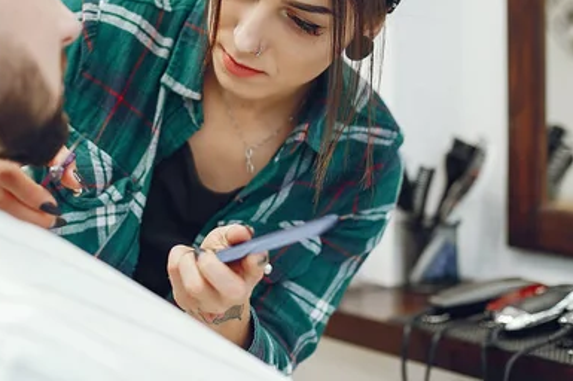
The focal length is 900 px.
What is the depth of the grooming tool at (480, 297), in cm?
163.1
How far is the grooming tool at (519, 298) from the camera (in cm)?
160.7
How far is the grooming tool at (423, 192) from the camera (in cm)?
184.8
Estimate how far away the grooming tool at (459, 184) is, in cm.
182.3
